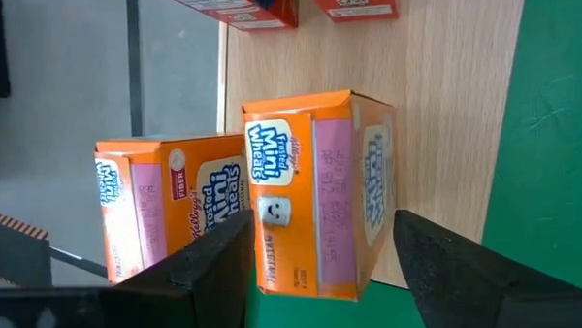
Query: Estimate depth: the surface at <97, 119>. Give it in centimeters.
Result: Around 161.1 cm.
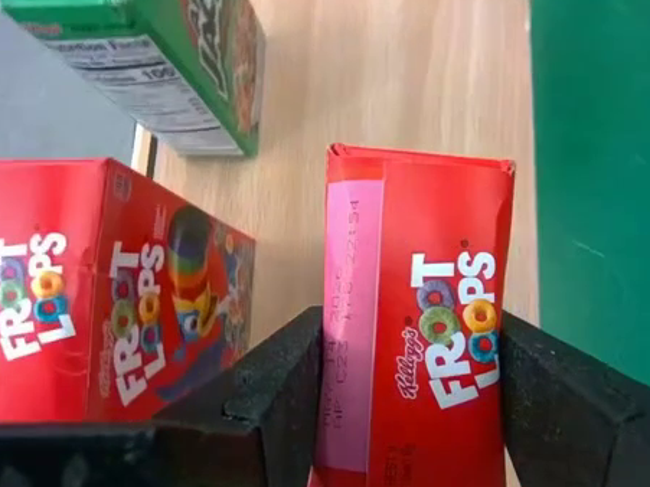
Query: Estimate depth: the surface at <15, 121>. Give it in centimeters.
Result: Around 134.2 cm.
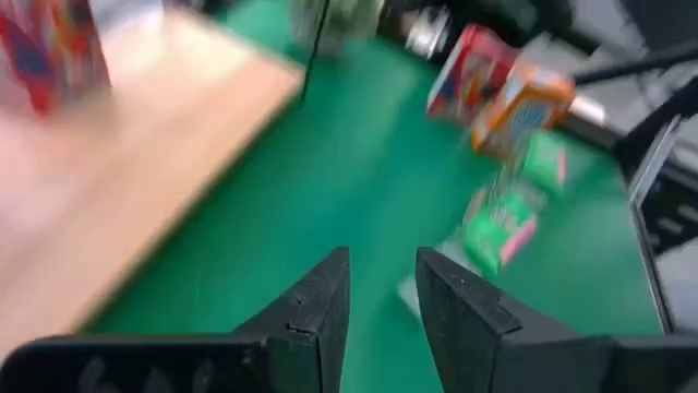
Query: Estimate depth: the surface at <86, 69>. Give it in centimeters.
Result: Around 29.9 cm.
